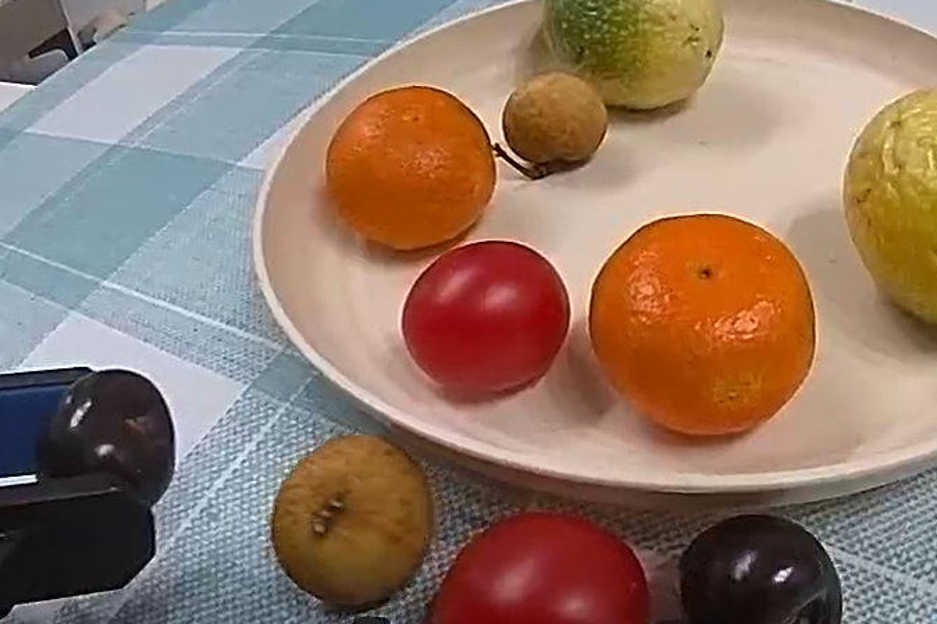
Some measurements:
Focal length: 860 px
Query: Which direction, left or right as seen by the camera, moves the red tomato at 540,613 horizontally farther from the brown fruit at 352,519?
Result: right
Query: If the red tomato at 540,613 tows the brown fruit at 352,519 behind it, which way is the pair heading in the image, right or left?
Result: right
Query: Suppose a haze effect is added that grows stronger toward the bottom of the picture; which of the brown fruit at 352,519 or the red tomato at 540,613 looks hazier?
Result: the red tomato
